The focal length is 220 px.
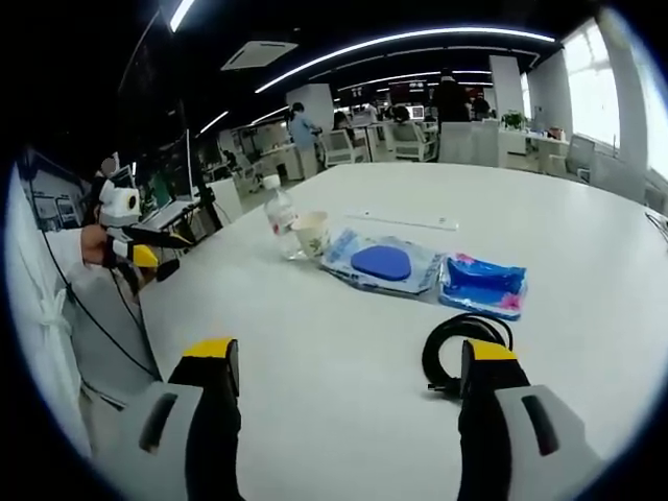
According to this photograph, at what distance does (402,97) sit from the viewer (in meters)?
2.726

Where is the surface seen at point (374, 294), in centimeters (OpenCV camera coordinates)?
(4.4, 7.9, 33.0)

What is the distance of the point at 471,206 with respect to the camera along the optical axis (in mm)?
512

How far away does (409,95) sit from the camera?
266.4 cm

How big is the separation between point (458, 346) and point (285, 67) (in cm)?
535.2

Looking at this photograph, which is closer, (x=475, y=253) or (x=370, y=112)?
(x=475, y=253)

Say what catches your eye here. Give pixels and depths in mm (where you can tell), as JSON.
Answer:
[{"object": "packet", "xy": [483, 284], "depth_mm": 273}, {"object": "cable", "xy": [433, 354]}, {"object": "thin white strip", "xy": [402, 220], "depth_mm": 512}]

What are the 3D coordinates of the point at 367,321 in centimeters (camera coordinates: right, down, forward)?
(3.1, 10.8, 28.8)

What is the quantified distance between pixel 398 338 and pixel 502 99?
19.702 ft

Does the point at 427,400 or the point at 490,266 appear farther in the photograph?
the point at 490,266

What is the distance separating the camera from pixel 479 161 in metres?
1.246

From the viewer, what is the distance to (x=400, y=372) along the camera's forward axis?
0.701ft

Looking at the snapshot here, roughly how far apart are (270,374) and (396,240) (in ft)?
1.030

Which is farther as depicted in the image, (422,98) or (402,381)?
(422,98)

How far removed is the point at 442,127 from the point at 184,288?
1.727m

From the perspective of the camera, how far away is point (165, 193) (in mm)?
1059

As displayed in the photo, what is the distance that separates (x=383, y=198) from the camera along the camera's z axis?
2.139 feet

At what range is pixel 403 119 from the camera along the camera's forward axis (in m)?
2.345
